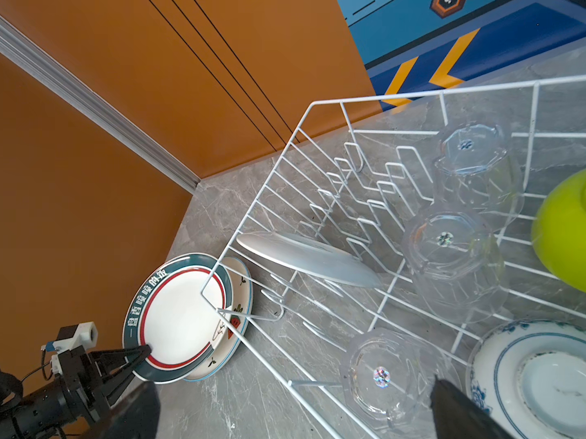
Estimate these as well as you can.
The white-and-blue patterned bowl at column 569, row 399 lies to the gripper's right.
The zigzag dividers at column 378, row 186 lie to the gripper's right.
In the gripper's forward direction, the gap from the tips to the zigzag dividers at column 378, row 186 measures 349 millimeters.
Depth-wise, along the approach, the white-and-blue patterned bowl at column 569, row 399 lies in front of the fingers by 48 millimeters.
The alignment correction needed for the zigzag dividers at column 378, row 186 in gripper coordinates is 135 millimeters to the right and 37 millimeters down.
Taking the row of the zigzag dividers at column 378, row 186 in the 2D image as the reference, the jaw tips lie below it.
